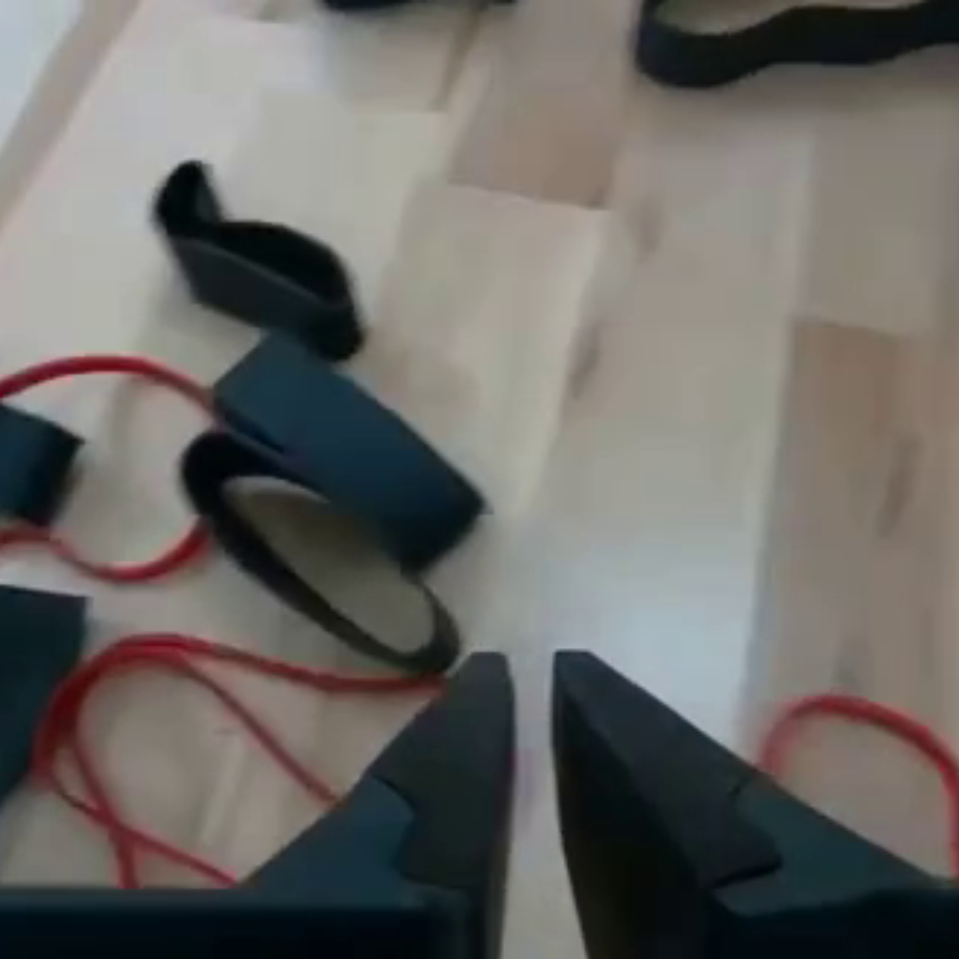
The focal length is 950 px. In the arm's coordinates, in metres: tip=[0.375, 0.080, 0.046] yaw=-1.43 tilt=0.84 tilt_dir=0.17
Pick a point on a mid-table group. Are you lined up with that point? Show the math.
Mid-table group: pixel (302, 501)
Where the gripper would land if lowered vertically: (527, 803)
Error right in the image ≈ -0.041 m
Error up in the image ≈ 0.056 m
Image right, in the arm's axes = (cos(yaw), sin(yaw)) = (cos(-1.43), sin(-1.43)) = (0.140, -0.990)
Image up, in the arm's axes = (-sin(yaw), cos(yaw)) = (0.990, 0.140)
Move = error right × image right + error up × image up = -0.041 × (0.140, -0.990) + 0.056 × (0.990, 0.140) = (0.050, 0.048) m
Target = tip + move = (0.375, 0.080) + (0.050, 0.048) = (0.425, 0.128) m
Length of the move = √(0.050² + 0.048²) = 0.069 m
Lined up (within 0.02 m)? 0.069 ≥ 0.02, so no
